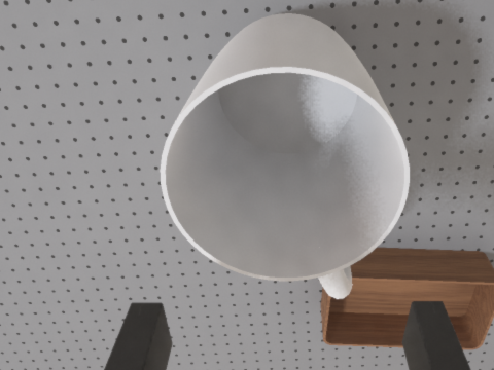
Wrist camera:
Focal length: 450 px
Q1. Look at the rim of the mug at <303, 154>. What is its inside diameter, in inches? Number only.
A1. 2.8

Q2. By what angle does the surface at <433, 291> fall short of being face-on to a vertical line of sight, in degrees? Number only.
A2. 0

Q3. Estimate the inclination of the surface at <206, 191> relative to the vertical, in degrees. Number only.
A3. 1

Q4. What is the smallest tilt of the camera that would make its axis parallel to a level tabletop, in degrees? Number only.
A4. 58

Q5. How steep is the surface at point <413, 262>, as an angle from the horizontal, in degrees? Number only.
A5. 90

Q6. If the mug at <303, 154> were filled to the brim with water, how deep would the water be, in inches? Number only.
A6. 3.4

